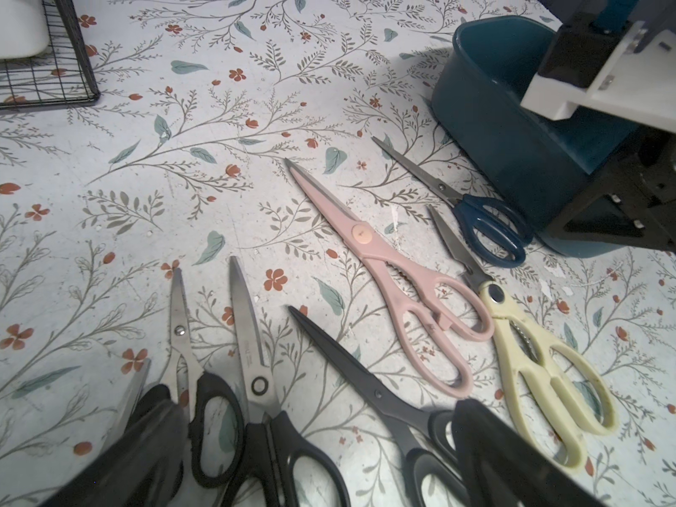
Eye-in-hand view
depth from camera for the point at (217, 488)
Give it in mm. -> about 143 mm
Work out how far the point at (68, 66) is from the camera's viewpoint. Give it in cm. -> about 21.8 cm
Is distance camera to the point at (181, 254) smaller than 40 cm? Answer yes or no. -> yes
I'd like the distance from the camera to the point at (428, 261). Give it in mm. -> about 242 mm
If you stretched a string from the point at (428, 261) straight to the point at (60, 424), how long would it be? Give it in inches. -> about 9.9 in
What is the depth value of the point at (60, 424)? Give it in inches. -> about 5.3 in
